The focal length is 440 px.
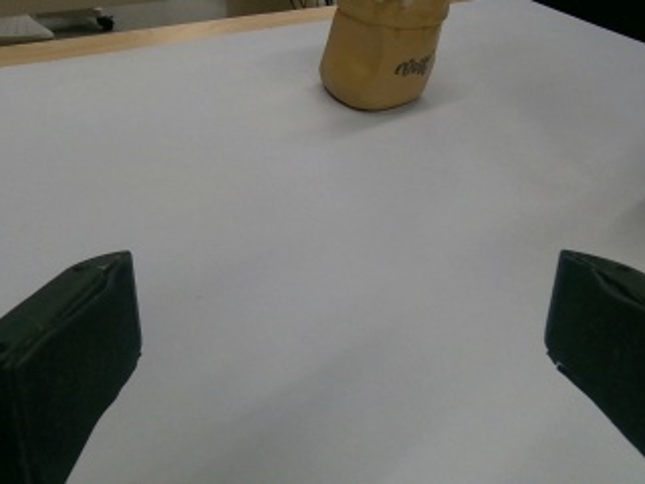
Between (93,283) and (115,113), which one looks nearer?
(93,283)

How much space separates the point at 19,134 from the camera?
25.4 centimetres

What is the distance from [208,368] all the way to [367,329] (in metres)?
0.067

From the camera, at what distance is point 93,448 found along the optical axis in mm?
137

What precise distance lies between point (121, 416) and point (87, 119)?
0.676 feet

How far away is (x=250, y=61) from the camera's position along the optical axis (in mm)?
365

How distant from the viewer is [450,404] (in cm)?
16.7

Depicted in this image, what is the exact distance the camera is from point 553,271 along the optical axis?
0.228m

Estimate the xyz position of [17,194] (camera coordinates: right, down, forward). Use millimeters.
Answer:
(-158, -25, 216)

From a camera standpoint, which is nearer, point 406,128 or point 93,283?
point 93,283

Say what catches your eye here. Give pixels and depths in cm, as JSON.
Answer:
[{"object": "tan cup", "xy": [381, 53], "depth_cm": 29.4}]

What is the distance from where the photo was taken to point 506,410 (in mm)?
168

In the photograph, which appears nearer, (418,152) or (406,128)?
(418,152)

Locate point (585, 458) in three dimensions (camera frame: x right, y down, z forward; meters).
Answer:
(0.093, 0.077, 0.159)

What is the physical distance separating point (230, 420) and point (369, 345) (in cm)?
6.3

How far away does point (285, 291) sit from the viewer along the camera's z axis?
0.641 feet

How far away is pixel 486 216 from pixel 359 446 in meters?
0.155

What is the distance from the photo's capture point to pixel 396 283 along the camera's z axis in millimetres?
208
